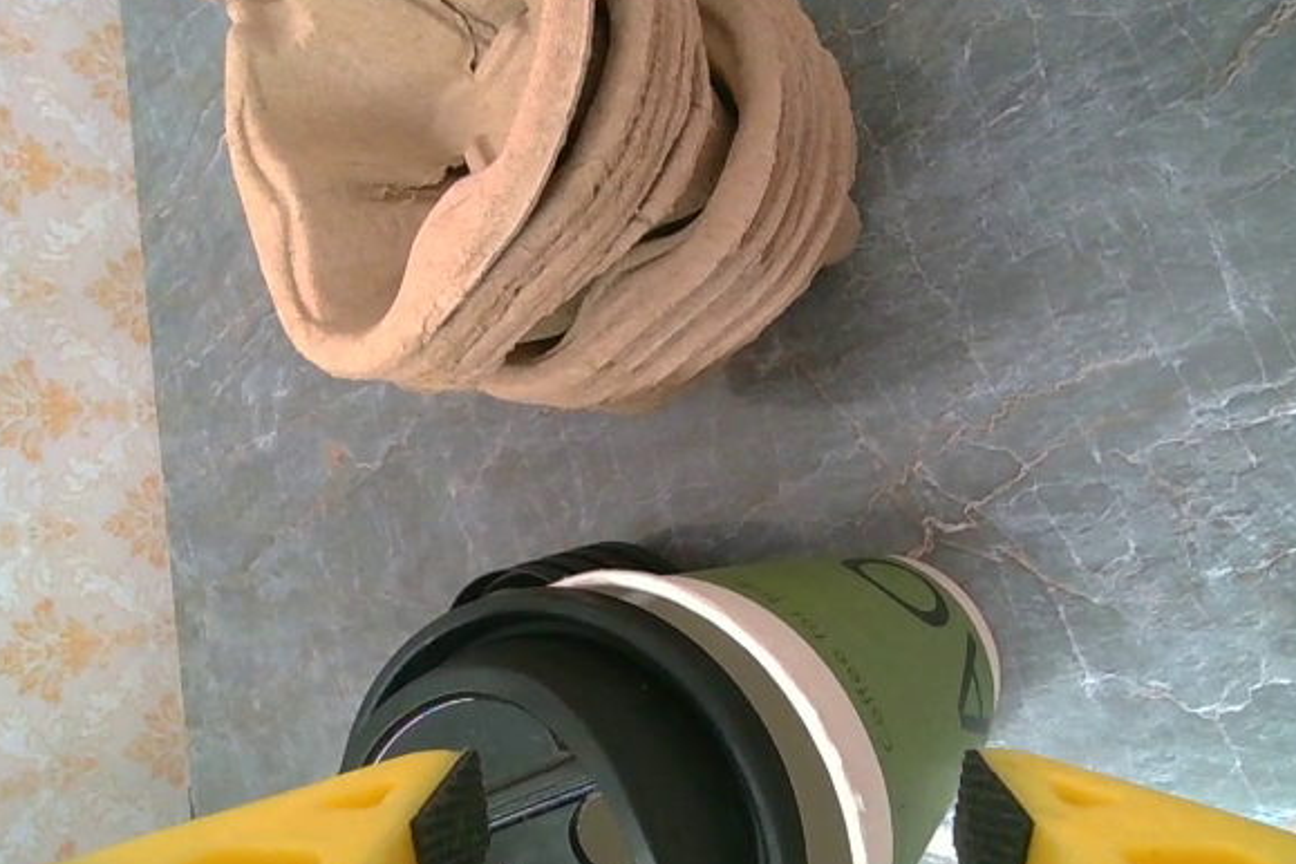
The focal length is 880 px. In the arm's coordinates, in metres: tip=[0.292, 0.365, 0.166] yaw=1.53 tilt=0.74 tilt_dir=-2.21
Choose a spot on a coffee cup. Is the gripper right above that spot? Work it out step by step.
Coffee cup: pixel (876, 656)
Going straight down, the gripper lands at: (1082, 573)
Offset right in the picture ≈ -0.018 m
Offset up in the picture ≈ -0.006 m
Picture right, in the arm's axes = (cos(yaw), sin(yaw)) = (cos(1.53), sin(1.53)) = (0.041, 0.999)
Picture up, in the arm's axes = (-sin(yaw), cos(yaw)) = (-0.999, 0.041)
Move = offset right * picture right + offset up * picture up = -0.018 * (0.041, 0.999) + (-0.006) * (-0.999, 0.041) = (0.005, -0.018) m
Target = tip + move = (0.292, 0.365) + (0.005, -0.018) = (0.297, 0.347) m
Distance to move = sqrt(0.005^2 + (-0.018)^2) = 0.019 m
Lined up (within 0.02 m)? 0.019 < 0.02, so yes
